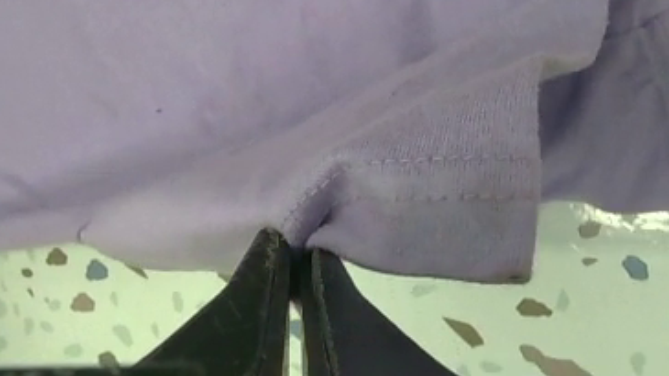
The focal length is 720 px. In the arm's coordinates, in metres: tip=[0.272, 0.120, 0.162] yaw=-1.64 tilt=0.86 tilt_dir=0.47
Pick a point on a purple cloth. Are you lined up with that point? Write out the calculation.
Purple cloth: pixel (98, 11)
Going straight down, the gripper lands at: (498, 147)
Error right in the image ≈ -0.203 m
Error up in the image ≈ 0.052 m
Image right, in the arm's axes = (cos(yaw), sin(yaw)) = (cos(-1.64), sin(-1.64)) = (-0.069, -0.998)
Image up, in the arm's axes = (-sin(yaw), cos(yaw)) = (0.998, -0.069)
Move = error right * image right + error up * image up = -0.203 * (-0.069, -0.998) + 0.052 * (0.998, -0.069) = (0.066, 0.199) m
Target = tip + move = (0.272, 0.120) + (0.066, 0.199) = (0.338, 0.319) m
Length of the move = sqrt(0.066^2 + 0.199^2) = 0.210 m
Lined up (within 0.02 m)? 0.210 >= 0.02, so no
